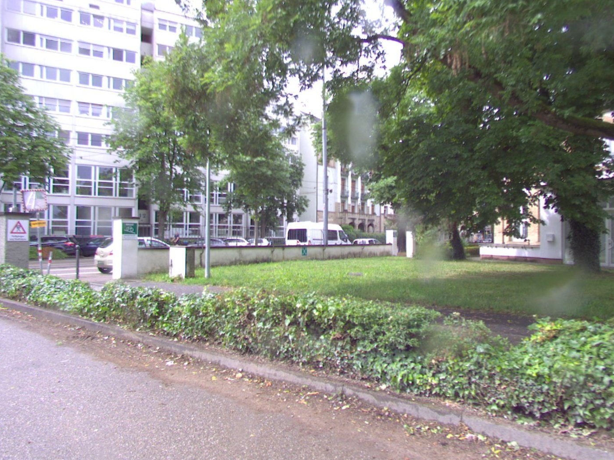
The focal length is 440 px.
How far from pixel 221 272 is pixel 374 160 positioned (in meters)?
6.07

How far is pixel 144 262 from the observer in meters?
14.2

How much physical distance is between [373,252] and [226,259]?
11.6 metres

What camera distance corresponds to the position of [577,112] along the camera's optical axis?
7685 mm

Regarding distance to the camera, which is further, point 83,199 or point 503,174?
point 83,199

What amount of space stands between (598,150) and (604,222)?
203cm

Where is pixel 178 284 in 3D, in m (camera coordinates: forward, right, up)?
(11.89, -3.43, -1.42)

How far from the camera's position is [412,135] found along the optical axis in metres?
12.2

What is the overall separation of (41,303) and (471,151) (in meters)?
10.2

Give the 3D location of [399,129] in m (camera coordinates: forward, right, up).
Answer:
(12.52, 2.65, 2.80)

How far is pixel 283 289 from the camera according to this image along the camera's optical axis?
9.92 metres

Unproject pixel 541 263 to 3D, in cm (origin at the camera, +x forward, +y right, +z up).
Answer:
(1898, 1024, -143)

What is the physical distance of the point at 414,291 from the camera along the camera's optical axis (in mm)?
8831

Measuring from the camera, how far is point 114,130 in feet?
130

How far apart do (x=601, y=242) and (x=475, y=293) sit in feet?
27.0

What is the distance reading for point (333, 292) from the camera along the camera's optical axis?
359 inches

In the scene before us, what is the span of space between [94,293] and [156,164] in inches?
1453

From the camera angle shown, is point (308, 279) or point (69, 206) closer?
point (308, 279)

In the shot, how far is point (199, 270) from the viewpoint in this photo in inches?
537

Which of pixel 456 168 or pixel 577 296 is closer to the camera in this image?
pixel 577 296

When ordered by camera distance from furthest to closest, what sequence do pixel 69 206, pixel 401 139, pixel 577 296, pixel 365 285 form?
pixel 69 206, pixel 401 139, pixel 365 285, pixel 577 296

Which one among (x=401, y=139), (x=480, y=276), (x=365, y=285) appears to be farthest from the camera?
(x=401, y=139)

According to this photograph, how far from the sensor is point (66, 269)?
1990cm
